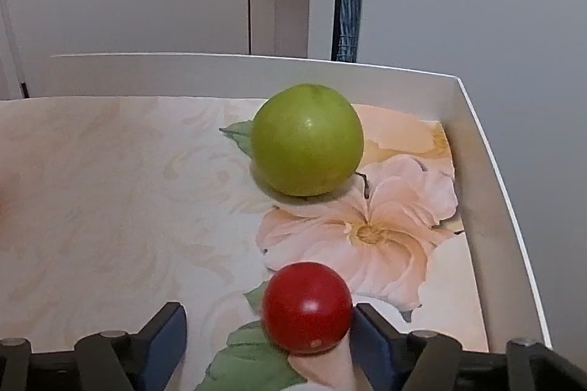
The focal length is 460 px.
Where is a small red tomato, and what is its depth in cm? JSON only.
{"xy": [308, 307], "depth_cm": 14.7}
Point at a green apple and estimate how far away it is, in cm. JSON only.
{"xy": [308, 138], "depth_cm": 19.4}
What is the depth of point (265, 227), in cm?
20.5
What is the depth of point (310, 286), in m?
0.150
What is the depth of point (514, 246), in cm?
14.6
